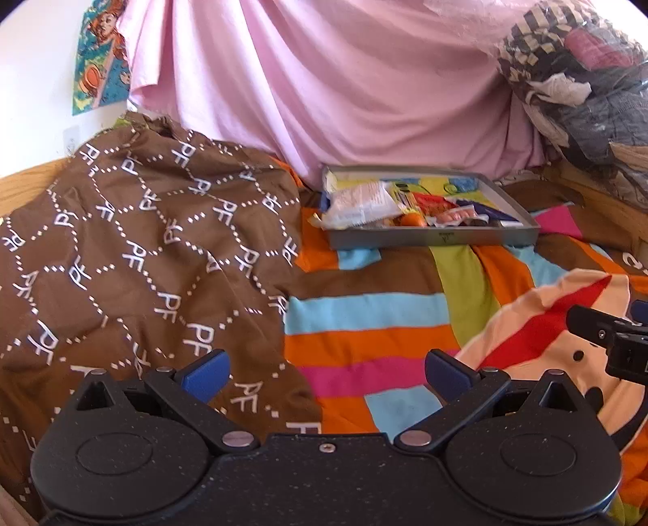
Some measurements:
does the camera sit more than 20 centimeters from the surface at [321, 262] yes
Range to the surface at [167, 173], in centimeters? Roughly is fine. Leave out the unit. 34
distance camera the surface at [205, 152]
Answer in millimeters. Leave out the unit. 343
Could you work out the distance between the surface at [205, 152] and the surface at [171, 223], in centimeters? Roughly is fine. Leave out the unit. 11
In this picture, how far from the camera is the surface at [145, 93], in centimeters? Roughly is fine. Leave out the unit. 48
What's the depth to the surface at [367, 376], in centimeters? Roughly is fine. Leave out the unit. 28
